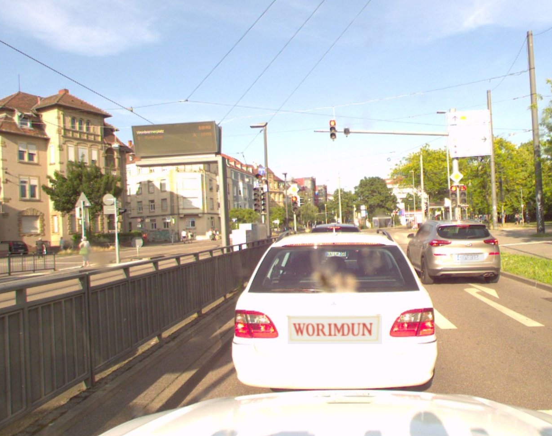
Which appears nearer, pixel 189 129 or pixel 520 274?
pixel 189 129

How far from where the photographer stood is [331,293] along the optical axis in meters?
3.40

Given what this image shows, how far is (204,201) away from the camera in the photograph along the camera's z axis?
7933 cm

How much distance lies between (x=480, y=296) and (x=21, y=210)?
51.0 metres

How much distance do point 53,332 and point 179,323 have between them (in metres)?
2.68

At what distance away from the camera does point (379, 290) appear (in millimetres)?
3415

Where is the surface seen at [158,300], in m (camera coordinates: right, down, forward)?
(-1.32, 0.96, 5.35)

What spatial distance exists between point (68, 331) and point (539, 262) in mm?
13121

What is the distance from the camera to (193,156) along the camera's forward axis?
29.6 feet

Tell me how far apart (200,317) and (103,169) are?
174ft

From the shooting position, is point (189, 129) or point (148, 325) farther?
point (189, 129)

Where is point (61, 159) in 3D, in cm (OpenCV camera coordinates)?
(-2271, -618, 5117)

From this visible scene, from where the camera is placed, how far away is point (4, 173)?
48.5 meters

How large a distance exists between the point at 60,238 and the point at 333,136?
1616 inches

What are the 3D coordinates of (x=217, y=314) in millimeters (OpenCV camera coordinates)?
(-856, 1492, 6978)

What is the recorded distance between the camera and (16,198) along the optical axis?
1940 inches

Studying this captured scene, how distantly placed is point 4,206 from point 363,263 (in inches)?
2068

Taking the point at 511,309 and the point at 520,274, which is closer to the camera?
the point at 511,309

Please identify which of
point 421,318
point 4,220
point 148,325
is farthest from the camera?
point 4,220

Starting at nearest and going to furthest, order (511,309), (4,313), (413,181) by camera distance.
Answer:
(4,313) → (511,309) → (413,181)

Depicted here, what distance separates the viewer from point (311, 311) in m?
3.38

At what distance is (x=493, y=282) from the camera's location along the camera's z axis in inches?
405

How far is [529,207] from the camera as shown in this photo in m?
73.3
